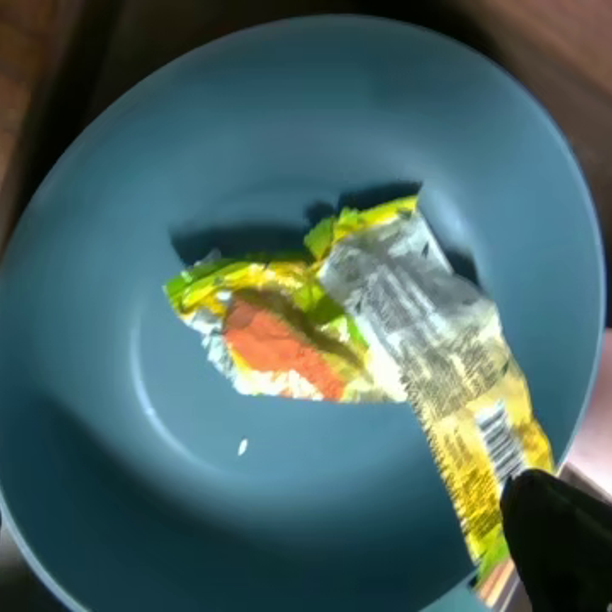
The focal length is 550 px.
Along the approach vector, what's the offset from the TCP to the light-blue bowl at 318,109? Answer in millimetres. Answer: About 116 millimetres along the axis.
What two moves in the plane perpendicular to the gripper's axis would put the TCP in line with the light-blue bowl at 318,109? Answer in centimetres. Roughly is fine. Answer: Move the gripper 2 centimetres right and 5 centimetres up.
